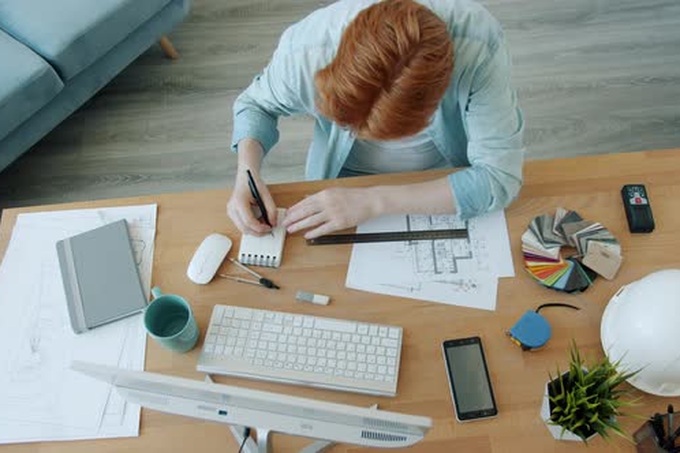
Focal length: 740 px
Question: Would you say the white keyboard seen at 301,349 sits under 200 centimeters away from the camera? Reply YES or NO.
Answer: YES

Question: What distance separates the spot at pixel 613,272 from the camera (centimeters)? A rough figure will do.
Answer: about 122 centimeters

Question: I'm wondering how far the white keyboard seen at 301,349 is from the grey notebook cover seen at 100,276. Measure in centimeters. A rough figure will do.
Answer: about 37 centimeters

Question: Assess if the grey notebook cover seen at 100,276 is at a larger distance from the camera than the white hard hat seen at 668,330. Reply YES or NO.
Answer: YES

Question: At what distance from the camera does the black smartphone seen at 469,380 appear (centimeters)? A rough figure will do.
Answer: about 115 centimeters

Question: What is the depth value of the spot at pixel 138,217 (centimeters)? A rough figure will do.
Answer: about 131 centimeters

